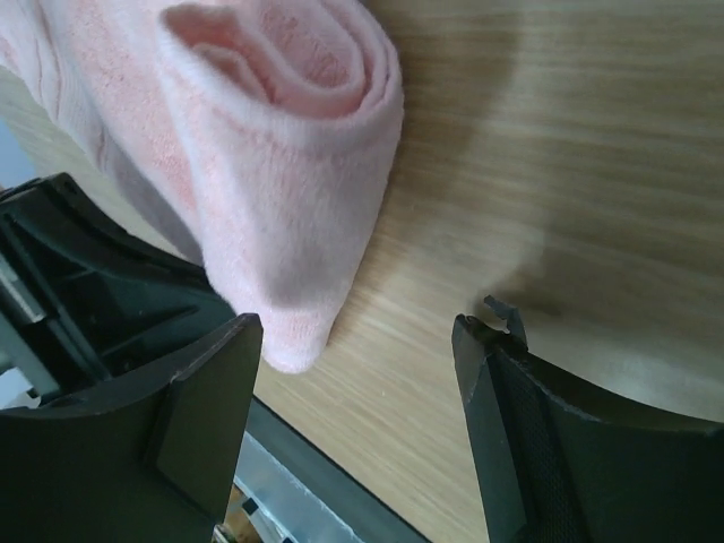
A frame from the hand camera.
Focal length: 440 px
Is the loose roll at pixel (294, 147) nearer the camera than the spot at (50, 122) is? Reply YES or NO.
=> YES
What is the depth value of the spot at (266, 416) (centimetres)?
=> 43.2
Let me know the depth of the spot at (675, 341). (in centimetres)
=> 10.4
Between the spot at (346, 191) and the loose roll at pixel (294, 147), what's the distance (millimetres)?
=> 20
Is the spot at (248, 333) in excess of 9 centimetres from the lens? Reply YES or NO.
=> YES
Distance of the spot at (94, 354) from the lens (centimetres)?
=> 20.2
